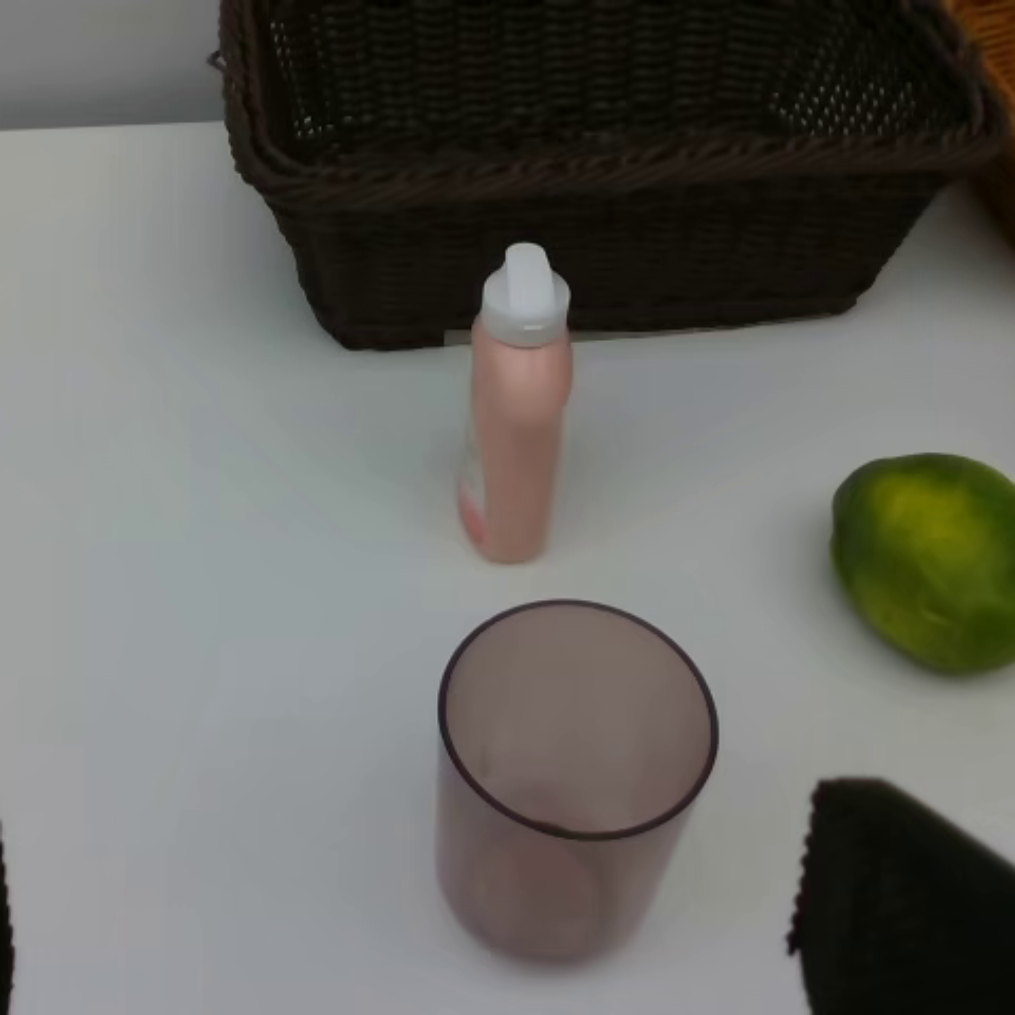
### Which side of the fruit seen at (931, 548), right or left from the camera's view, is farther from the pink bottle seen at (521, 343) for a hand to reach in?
Right

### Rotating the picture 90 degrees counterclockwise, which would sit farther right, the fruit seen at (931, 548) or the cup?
The cup

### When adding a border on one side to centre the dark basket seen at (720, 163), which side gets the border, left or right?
Right

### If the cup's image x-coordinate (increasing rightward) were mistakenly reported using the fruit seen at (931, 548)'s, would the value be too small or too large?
Too large

